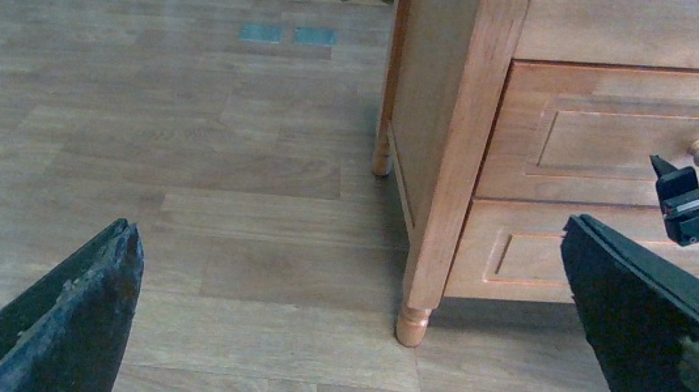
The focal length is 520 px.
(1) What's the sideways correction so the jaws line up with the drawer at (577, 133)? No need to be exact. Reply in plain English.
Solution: Measured left/right from the fingertips, the drawer at (577, 133) sits 25 cm right.
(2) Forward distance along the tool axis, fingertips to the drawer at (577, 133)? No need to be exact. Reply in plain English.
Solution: To be level with the drawer at (577, 133), the gripper must still advance 33 cm.
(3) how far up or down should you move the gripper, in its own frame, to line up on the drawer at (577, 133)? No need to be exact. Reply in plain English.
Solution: The TCP, moving up or down in gripper coordinates to center on the drawer at (577, 133), needs to go 17 cm down.
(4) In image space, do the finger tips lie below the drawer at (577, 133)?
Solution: Yes.
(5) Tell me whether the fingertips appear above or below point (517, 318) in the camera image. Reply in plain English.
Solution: The fingertips appear above point (517, 318) in the camera image.
